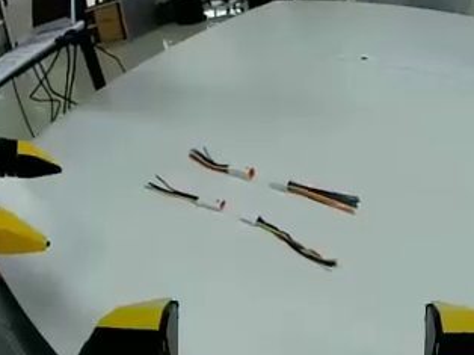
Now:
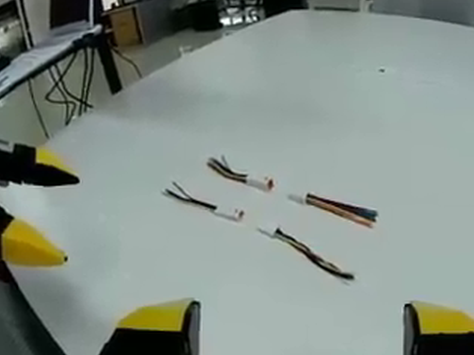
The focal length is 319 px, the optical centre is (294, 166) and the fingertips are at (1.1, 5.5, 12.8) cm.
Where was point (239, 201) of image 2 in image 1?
[220, 191]
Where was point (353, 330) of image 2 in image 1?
[338, 318]
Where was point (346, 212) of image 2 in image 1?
[328, 199]
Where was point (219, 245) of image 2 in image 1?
[201, 236]
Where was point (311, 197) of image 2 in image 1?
[293, 184]
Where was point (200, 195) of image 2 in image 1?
[182, 186]
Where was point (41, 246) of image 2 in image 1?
[23, 233]
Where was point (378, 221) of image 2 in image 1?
[359, 207]
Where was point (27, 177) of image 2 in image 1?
[10, 170]
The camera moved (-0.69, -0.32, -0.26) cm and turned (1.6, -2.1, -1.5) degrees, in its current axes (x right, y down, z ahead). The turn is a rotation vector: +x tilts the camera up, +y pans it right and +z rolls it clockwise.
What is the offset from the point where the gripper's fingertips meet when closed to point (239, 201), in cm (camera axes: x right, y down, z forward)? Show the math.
Match in image 1: (220, 191)
Lens distortion: small
Corrected for the turn = (220, 191) rotated by (-1.6, 2.1, 1.5) degrees = (231, 198)
Disparity in x = 231 − 239 = -8 px, too small to triangulate
Depth by eye ≈ 30.7 cm
Right of the camera ≈ -5.4 cm
Down from the camera ≈ 3.5 cm
From the fingertips = (right, down, depth) − fingertips = (-5.4, 3.5, 30.7) − (1.1, 5.5, 12.8) = (-6.5, -2.0, 17.9) cm
Would the fingertips close on that exact spot? no
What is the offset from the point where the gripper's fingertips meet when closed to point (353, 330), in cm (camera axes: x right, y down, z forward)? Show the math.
Match in image 1: (338, 318)
Lens distortion: too large to triangulate
Depth by eye ≈ 19.2 cm
Right of the camera ≈ 4.0 cm
Down from the camera ≈ 11.0 cm
From the fingertips = (right, down, depth) − fingertips = (4.0, 11.0, 19.2) − (1.1, 5.5, 12.8) = (2.9, 5.5, 6.4) cm
Would the fingertips close on that exact spot? no
